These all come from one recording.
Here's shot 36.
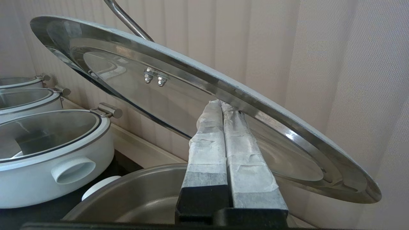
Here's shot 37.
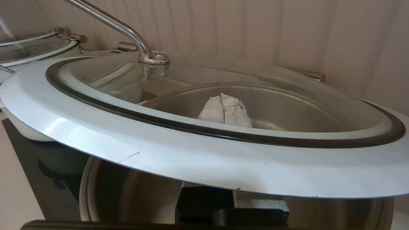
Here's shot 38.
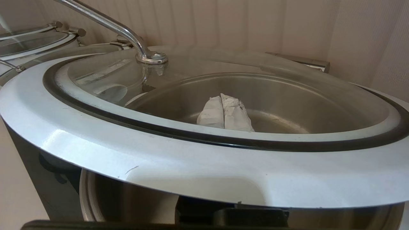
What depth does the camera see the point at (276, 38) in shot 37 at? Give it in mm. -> Its depth is about 369 millimetres.
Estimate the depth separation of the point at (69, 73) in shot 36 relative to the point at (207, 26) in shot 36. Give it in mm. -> Looks like 541 millimetres.
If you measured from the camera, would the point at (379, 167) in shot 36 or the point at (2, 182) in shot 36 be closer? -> Looks like the point at (379, 167) in shot 36.
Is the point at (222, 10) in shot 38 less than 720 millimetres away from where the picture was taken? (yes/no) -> yes
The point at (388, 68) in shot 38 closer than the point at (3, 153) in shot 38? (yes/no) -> yes
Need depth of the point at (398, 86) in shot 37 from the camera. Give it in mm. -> Its depth is about 282 millimetres.
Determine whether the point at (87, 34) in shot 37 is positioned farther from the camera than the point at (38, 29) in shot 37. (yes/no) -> no
